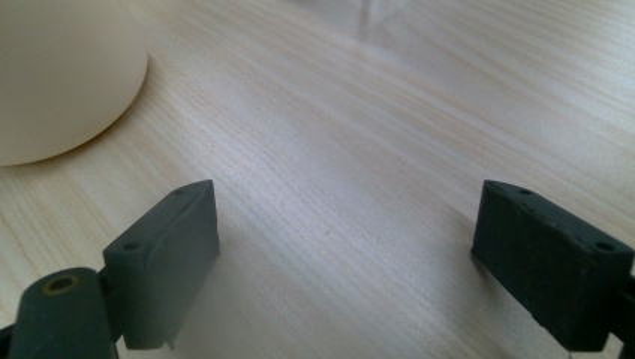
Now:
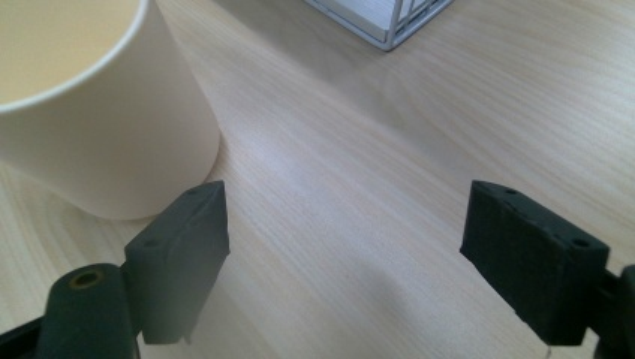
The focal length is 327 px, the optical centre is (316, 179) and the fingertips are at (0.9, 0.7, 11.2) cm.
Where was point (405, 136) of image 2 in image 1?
[399, 57]
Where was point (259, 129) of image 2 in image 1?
[206, 54]
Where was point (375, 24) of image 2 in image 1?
out of view
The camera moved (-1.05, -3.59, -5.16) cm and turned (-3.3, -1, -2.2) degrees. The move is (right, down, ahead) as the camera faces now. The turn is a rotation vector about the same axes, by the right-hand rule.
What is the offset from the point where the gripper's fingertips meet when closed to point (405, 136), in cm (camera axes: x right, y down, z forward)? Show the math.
In image 1: (399, 57)
Lens distortion: small
Corrected for the turn = (399, 57) rotated by (3.3, 1, 2.2) degrees = (412, 38)
Shift in y = 38 - 136 = -98 px
Pixels from centre = 38 - 179 = -141 px
Depth = (focal length × move down - pixels from centre × move ahead) / shift = (327 × (-3.59) - (-141) × (-5.16)) / (-98) = (-1173.93 - 727.56) / (-98) = -1901.49 / (-98) = 19.4 cm
Right of the camera = (x - centre x) × depth / focal length = (405 - 316) × 19.4 / 327 = 5.3 cm
Down from the camera = (y - centre y) × depth / focal length = (136 - 179) × 19.4 / 327 = -2.6 cm
From the fingertips = (right, down, depth) - fingertips = (5.3, -2.6, 19.4) - (0.9, 0.7, 11.2) = (4.4, -3.3, 8.2) cm
Between the fingers? no
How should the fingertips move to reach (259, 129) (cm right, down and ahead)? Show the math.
In image 1: (206, 54)
Lens distortion: small
Corrected for the turn = (206, 54) rotated by (3.3, 1, 2.2) degrees = (215, 29)
Shift in y = 29 - 129 = -100 px
Pixels from centre = 29 - 179 = -150 px
Depth = (focal length × move down - pixels from centre × move ahead) / shift = (327 × (-3.59) - (-150) × (-5.16)) / (-100) = (-1173.93 - 774) / (-100) = -1947.93 / (-100) = 19.5 cm
Right of the camera = (x - centre x) × depth / focal length = (259 - 316) × 19.5 / 327 = -3.4 cm
Down from the camera = (y - centre y) × depth / focal length = (129 - 179) × 19.5 / 327 = -3.0 cm
From the fingertips = (right, down, depth) - fingertips = (-3.4, -3.0, 19.5) - (0.9, 0.7, 11.2) = (-4.3, -3.7, 8.3) cm
Between the fingers? no
